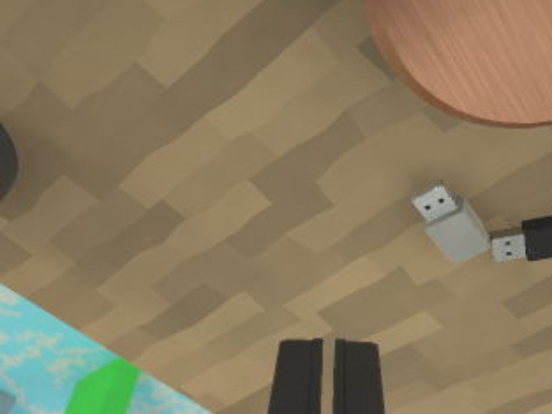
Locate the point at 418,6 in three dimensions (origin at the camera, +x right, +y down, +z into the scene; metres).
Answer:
(0.033, -0.046, 0.138)

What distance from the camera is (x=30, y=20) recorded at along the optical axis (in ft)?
0.626

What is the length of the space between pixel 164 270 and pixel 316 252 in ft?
0.209

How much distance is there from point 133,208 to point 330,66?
0.309 ft

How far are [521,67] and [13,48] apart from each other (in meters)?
0.150

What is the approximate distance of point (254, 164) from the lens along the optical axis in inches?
8.41

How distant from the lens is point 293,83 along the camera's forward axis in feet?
0.632

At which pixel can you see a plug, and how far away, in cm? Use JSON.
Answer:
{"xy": [450, 222], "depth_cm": 20.6}

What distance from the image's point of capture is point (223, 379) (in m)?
0.296

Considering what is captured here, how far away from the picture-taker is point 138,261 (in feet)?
0.820

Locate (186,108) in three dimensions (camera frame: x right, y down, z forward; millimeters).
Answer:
(-29, -32, 203)

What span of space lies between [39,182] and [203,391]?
135 mm

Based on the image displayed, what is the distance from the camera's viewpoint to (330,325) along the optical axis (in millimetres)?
262

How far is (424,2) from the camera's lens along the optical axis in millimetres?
137

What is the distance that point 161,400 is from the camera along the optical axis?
1.930 m
